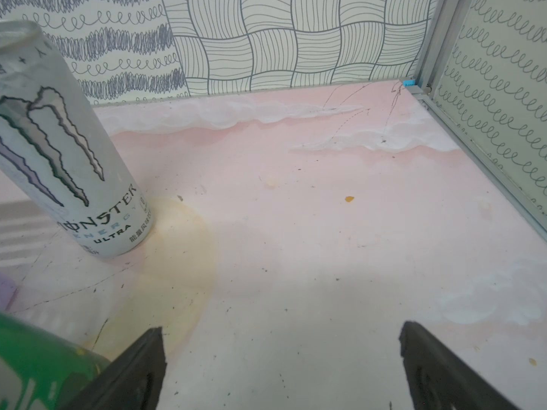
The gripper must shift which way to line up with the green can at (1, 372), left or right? left
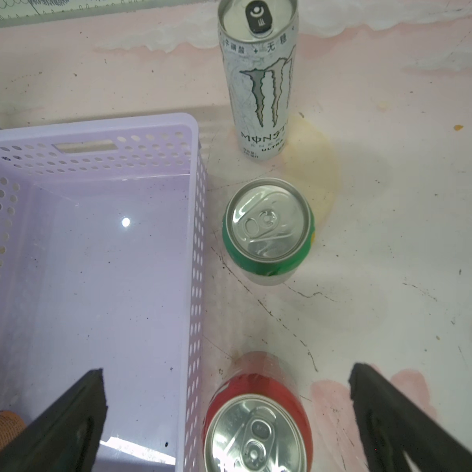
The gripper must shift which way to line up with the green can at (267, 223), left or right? right
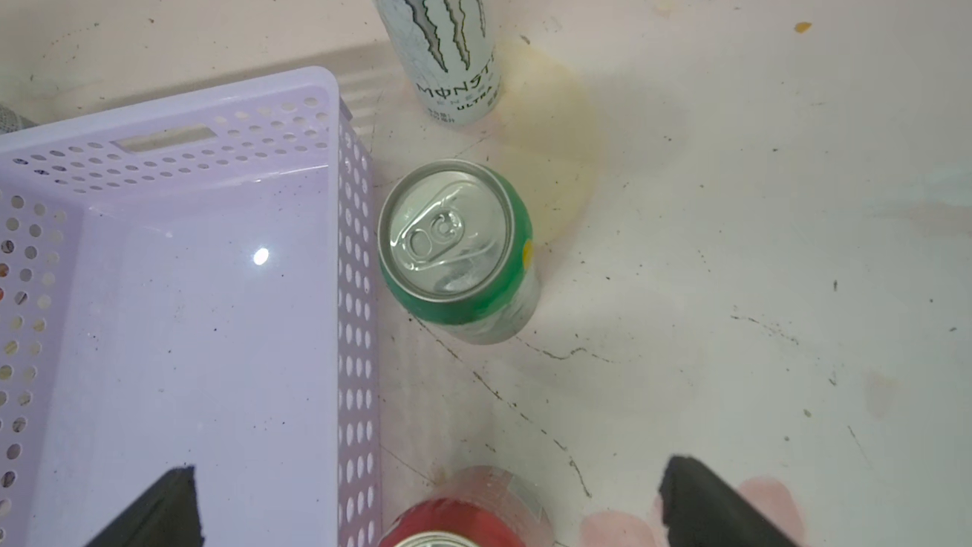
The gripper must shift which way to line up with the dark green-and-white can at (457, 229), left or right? right
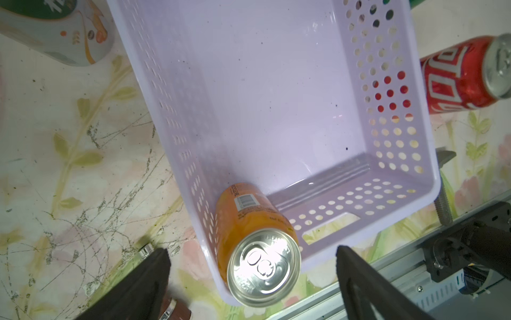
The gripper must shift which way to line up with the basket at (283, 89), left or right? right
